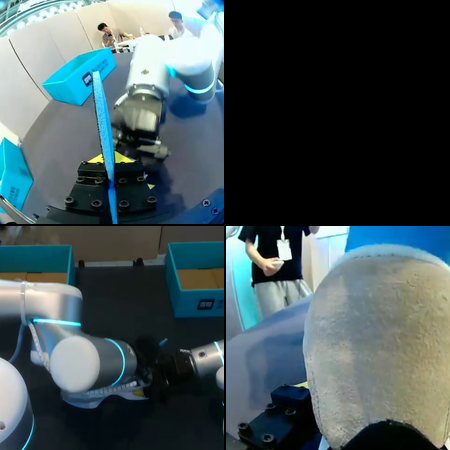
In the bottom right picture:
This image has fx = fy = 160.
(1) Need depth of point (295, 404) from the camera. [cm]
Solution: 8.1 centimetres.
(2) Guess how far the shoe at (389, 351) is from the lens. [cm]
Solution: 5.6 centimetres.
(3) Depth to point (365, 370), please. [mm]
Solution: 60 millimetres.
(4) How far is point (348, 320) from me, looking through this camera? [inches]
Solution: 2.4 inches.
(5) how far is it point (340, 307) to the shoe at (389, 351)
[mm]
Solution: 26 millimetres.
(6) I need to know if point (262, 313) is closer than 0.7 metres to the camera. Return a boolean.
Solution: False
